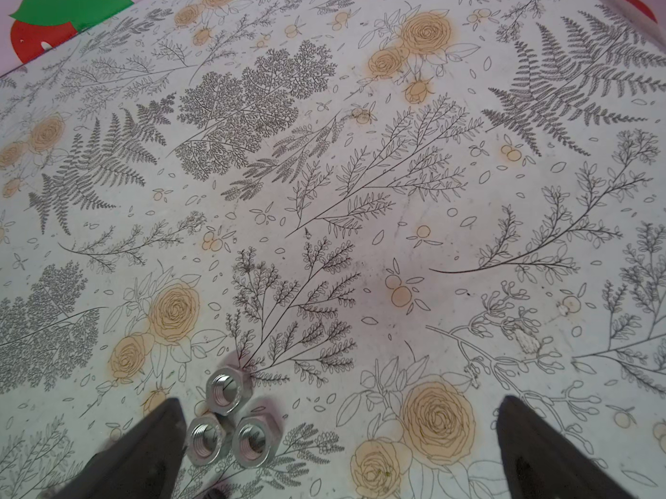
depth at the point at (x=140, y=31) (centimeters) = 34
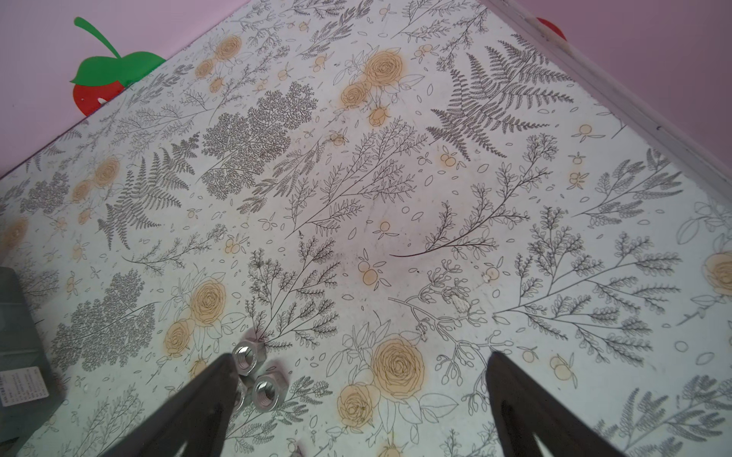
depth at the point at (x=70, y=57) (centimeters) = 35
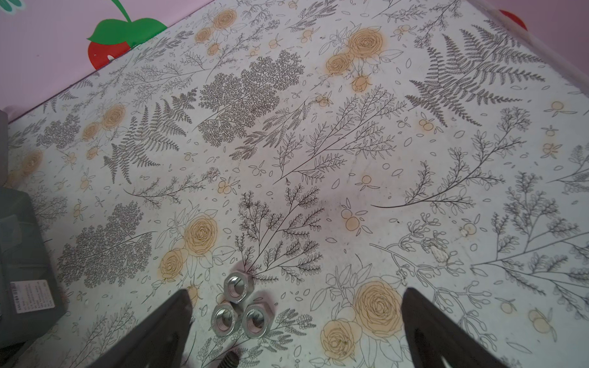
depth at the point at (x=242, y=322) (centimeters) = 19
